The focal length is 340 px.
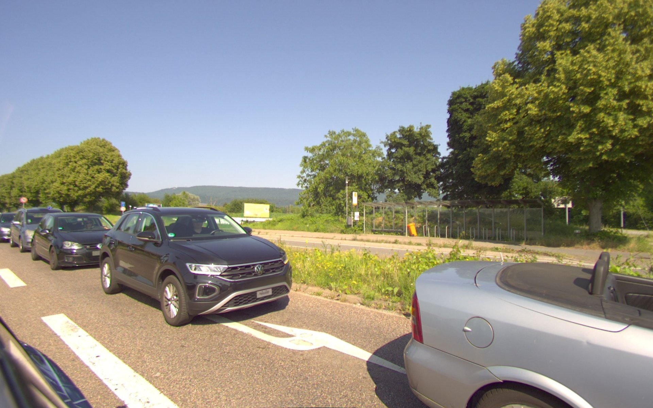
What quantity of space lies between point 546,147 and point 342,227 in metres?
15.5

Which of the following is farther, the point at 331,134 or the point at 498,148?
the point at 331,134

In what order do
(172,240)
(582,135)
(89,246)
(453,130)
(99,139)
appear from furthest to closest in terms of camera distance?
(99,139)
(453,130)
(582,135)
(89,246)
(172,240)

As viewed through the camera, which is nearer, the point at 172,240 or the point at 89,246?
the point at 172,240

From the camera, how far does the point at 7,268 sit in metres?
8.98

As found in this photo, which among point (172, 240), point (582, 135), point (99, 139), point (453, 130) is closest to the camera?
point (172, 240)

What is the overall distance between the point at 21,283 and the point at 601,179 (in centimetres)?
2487

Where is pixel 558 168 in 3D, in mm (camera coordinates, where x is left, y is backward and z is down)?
(-14767, -21133, -2093)

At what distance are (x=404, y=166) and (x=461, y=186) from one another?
521 centimetres

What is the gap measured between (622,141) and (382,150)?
2503 cm

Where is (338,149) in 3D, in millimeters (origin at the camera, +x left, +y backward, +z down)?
(-1751, -35724, -5505)

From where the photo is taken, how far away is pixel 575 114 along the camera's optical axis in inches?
589

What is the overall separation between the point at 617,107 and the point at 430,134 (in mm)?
19587

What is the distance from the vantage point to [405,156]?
108 feet

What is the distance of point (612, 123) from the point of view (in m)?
13.9

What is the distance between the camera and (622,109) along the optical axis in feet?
48.2

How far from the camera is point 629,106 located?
14.4m

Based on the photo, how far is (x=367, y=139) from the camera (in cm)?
3498

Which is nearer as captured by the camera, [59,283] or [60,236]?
[59,283]

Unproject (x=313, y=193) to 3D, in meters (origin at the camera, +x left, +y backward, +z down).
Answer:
(0.86, -35.61, -0.96)

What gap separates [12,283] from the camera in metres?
7.05

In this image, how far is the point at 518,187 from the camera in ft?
102

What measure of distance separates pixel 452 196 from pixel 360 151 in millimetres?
11173
